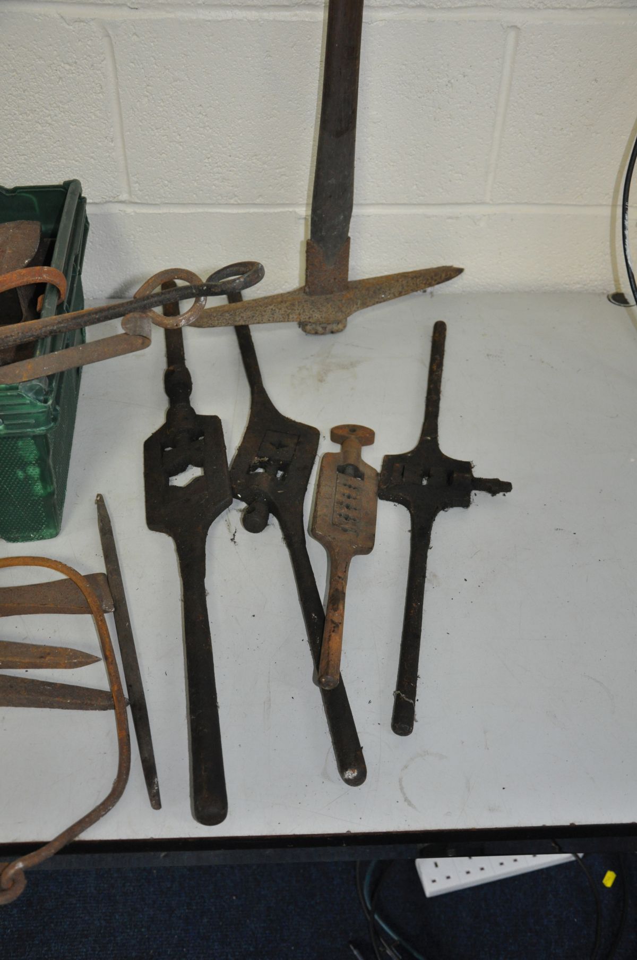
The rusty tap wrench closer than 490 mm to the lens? no
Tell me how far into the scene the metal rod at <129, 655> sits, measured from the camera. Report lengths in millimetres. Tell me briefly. The metal rod at <129, 655> sits 1101 mm from the camera.
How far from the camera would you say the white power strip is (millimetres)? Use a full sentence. The camera is separated from the white power strip by 1385 mm.
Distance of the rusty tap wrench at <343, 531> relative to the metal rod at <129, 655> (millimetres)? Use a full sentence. The vector from the metal rod at <129, 655> to the rusty tap wrench at <343, 531> has a length of 259 mm.
